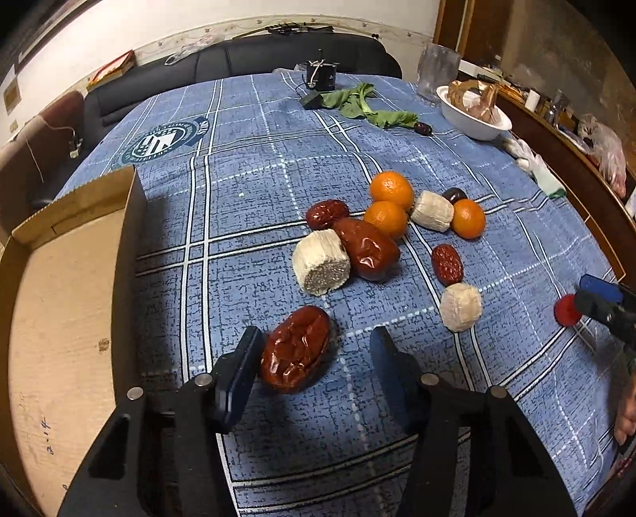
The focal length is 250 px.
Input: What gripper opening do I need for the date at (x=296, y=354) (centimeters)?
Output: Roughly 2.6 cm.
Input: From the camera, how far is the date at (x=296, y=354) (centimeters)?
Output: Roughly 10.0 cm.
